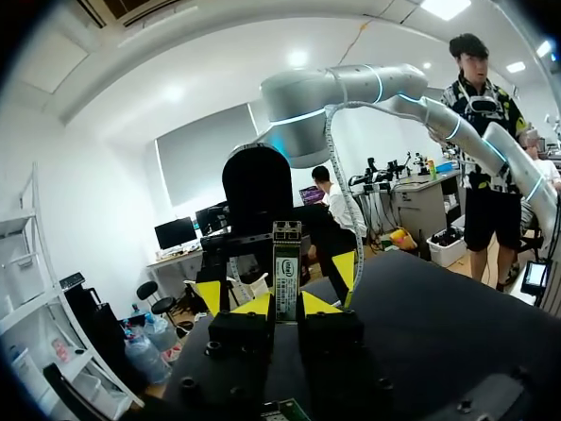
Estimate the camera's range to the spot at pixel x=285, y=378.
Answer: ~0.8 ft
How much distance separates the camera from the spot at pixel x=252, y=60?
Answer: ~6.0 ft
Work out how far the spot at pixel x=174, y=265 is from the spot at pixel x=178, y=293.
Answer: ~1.4 ft
What depth would a depth sensor at the camera report for the spot at pixel x=366, y=150?
Answer: ~9.7 ft
distance camera the spot at pixel x=178, y=293
Answer: ~8.4 ft
How much more distant than the spot at pixel x=436, y=277 is the spot at pixel x=174, y=265?
Answer: ~7.5 ft
Distance of the spot at pixel x=146, y=330 from the lens?
Answer: ~3.6 ft
Find the real distance, not the image one, between the spot at pixel x=366, y=150 and the spot at pixel x=146, y=330.
Answer: ~12.0 ft
